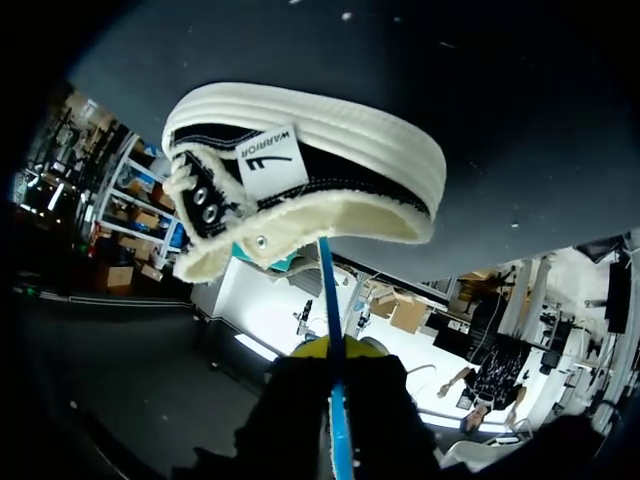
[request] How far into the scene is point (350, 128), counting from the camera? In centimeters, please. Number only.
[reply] 9.0
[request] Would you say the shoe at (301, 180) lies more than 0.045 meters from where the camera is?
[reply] Yes.
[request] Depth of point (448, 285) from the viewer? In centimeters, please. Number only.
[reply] 129.5
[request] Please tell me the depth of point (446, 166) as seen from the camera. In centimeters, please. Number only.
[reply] 10.9
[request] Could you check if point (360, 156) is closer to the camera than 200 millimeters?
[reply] Yes.
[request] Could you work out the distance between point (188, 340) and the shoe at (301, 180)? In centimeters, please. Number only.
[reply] 486.6
